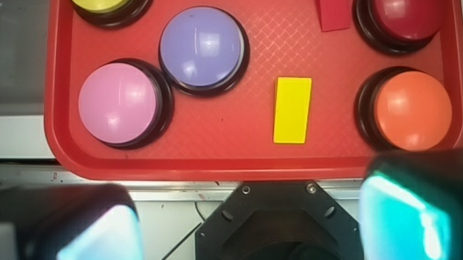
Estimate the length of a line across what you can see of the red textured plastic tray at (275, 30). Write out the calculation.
Actual size: about 40.4 cm
Endpoints: (49, 30), (462, 30)
Size in the image = 462 - 49 = 413 px
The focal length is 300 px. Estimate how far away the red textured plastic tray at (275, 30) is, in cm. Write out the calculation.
Distance = focal length * actual size / size in the image = 300 * 40.4 / 413 = 29.3 cm
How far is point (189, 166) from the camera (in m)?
0.282
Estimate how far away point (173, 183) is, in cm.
29.0
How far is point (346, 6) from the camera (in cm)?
29.3
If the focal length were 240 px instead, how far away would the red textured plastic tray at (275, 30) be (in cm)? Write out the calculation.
Distance = focal length * actual size / size in the image = 240 * 40.4 / 413 = 23.5 cm
